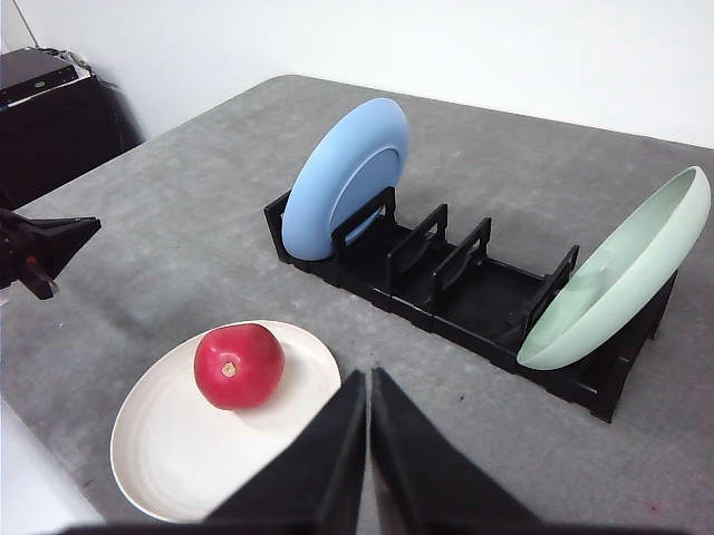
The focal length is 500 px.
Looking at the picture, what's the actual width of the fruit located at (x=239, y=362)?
7.6 centimeters or so.
